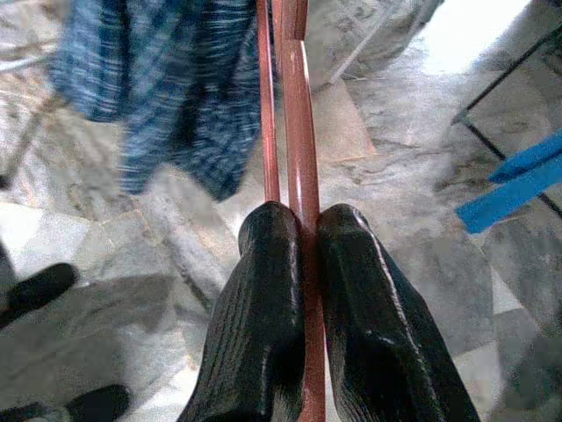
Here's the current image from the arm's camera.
Operator: Measure how far the surface at <457, 301> and the surface at <307, 229> are from each other. Roughly is fine.
Robot: 993 millimeters
Operator: What's the z-distance of the surface at <211, 335> from the camera? Roughly is fine.
Robot: 62 millimeters
Operator: Report the depth value at the surface at <339, 162>. Roughly is fine.
Robot: 1042 millimeters
Operator: depth from camera for the surface at <457, 301>
Roughly is fine.
Robot: 942 millimeters
Operator: Estimate depth: the surface at <449, 279>. Roughly is fine.
Robot: 963 millimeters
Operator: How much more depth does the surface at <493, 316> have than the surface at <307, 229>? Roughly is fine.
Robot: 853 millimeters
Operator: From the camera, how far is the surface at <386, 262>? Roughly is fine.
Robot: 71 millimeters
